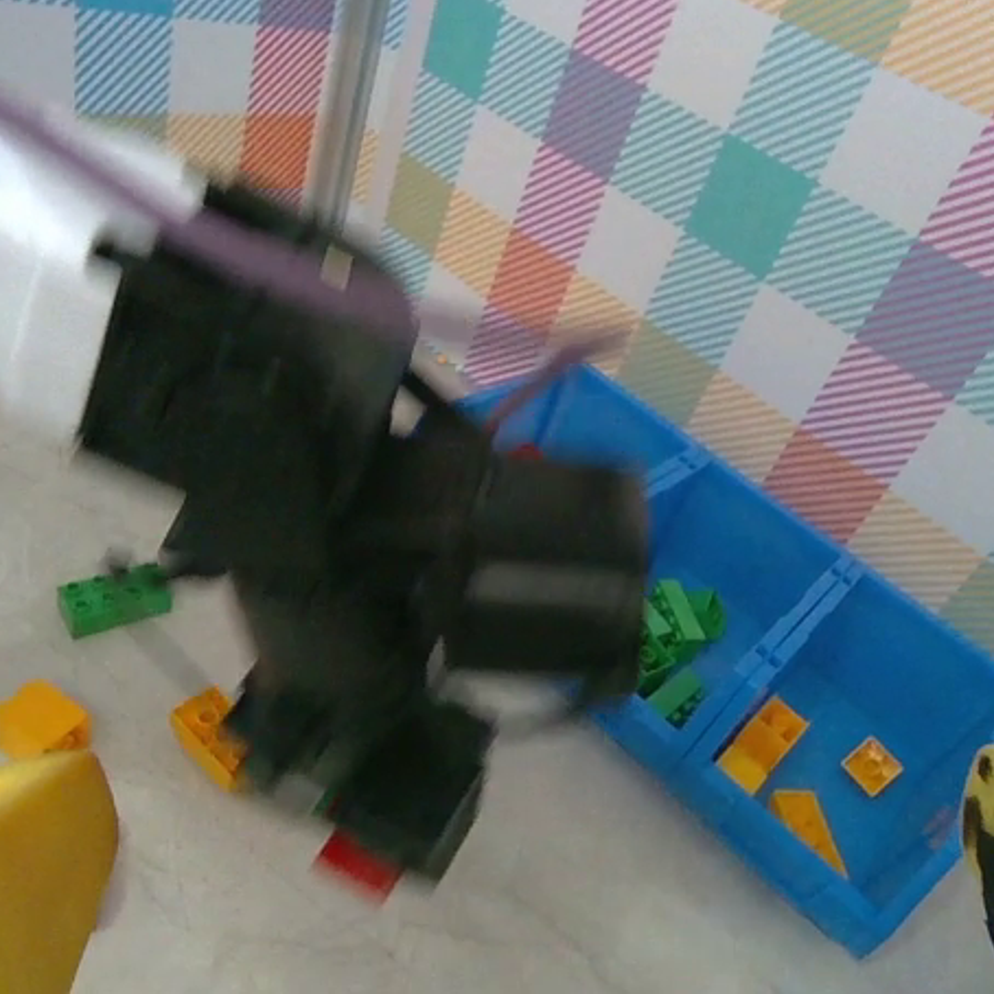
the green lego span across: 0.04 meters
